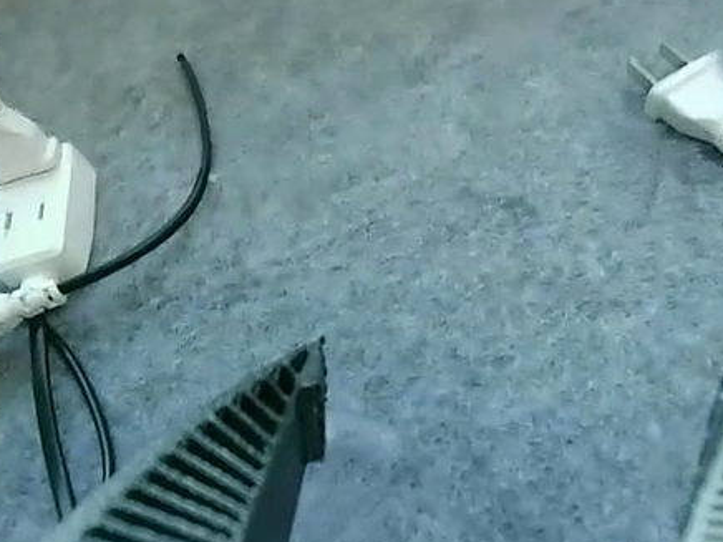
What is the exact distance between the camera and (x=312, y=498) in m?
0.24

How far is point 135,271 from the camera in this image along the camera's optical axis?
296 mm

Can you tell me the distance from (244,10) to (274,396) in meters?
0.27

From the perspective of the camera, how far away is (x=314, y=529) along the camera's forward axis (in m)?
0.23

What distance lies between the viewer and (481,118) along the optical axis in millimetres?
289

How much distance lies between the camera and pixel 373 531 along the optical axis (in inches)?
9.00

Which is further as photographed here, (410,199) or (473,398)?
(410,199)

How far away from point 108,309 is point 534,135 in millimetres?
176

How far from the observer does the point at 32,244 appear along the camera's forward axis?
0.951 ft

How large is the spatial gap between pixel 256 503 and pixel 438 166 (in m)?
0.20

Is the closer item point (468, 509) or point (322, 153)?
point (468, 509)

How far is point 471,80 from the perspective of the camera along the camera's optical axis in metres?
0.30

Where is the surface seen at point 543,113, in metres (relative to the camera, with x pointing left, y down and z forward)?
(-0.069, -0.060, 0.283)

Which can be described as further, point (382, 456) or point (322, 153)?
point (322, 153)

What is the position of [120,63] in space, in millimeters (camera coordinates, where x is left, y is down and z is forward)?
(115, -99, 354)

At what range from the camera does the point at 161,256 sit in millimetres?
296

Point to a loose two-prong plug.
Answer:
(692, 98)

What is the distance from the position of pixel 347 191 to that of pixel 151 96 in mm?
115
